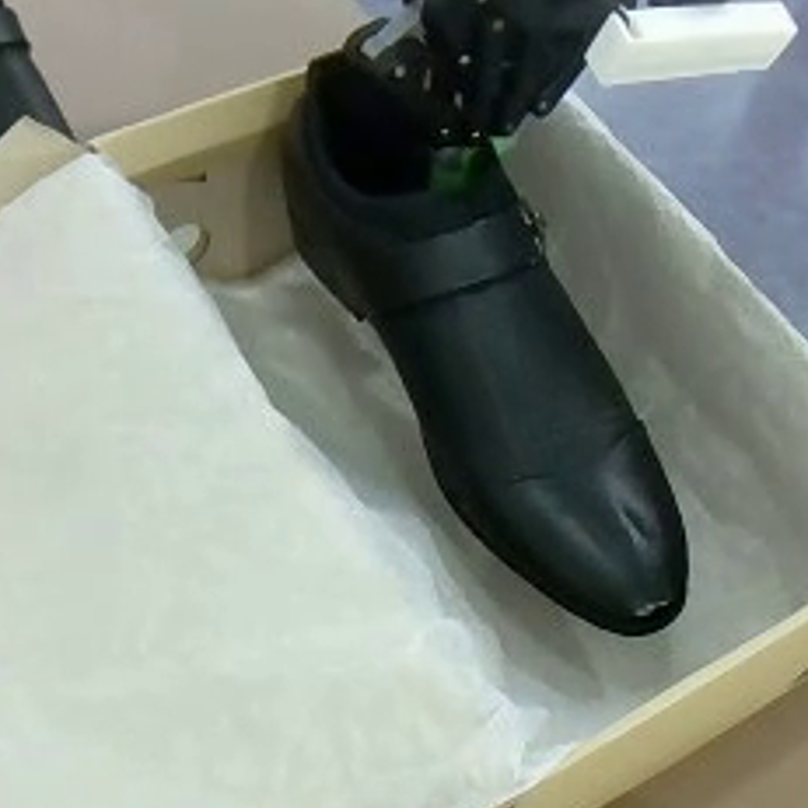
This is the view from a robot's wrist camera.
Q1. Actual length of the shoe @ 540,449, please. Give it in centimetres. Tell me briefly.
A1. I'd guess 26.6 centimetres.

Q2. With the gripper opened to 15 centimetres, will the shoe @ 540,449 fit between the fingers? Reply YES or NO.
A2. YES.

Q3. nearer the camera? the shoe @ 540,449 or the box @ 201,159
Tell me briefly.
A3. The shoe is closest.

